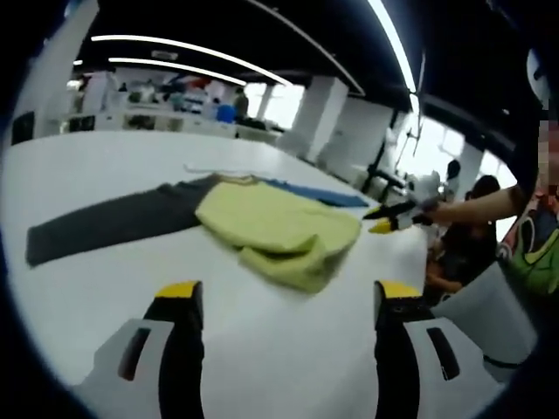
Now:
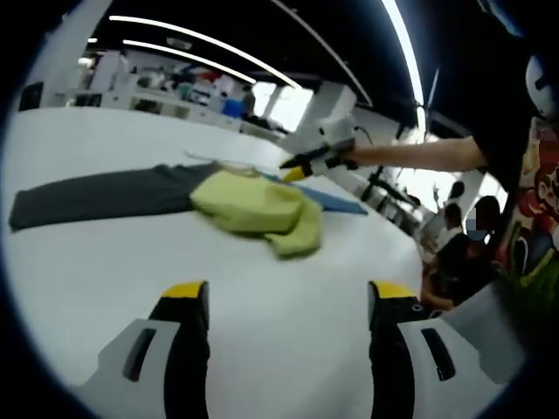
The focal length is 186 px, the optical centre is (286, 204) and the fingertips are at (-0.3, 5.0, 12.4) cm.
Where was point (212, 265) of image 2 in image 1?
[217, 279]
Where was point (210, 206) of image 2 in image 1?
[214, 220]
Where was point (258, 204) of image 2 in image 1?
[261, 212]
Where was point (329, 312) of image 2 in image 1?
[335, 311]
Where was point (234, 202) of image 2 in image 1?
[237, 212]
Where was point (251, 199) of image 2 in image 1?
[253, 207]
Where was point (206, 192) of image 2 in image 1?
[209, 206]
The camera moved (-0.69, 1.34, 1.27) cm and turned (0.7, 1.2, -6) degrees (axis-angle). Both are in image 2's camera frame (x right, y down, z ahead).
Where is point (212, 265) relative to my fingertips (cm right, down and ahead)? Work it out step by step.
Same point in image 1: (217, 279)
Lens distortion: too large to triangulate
Depth by eye ≈ 17.4 cm
Right of the camera ≈ -7.7 cm
Down from the camera ≈ 6.3 cm
Offset = (right, down, depth) − fingertips = (-7.7, 6.3, 17.4) − (-0.3, 5.0, 12.4) = (-7.4, 1.3, 5.0) cm
Would the fingertips close on that exact spot? no
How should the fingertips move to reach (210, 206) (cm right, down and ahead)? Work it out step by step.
Same point in image 1: (214, 220)
Lens distortion: small
Corrected for the turn = (214, 220) rotated by (-0.7, -1.2, 6) degrees = (208, 215)
Disparity in y = 215 − 206 = 9 px, too small to triangulate
Depth by eye ≈ 24.1 cm
Right of the camera ≈ -10.6 cm
Down from the camera ≈ 0.3 cm
Offset = (right, down, depth) − fingertips = (-10.6, 0.3, 24.1) − (-0.3, 5.0, 12.4) = (-10.3, -4.7, 11.7) cm
Would the fingertips close on that exact spot? no
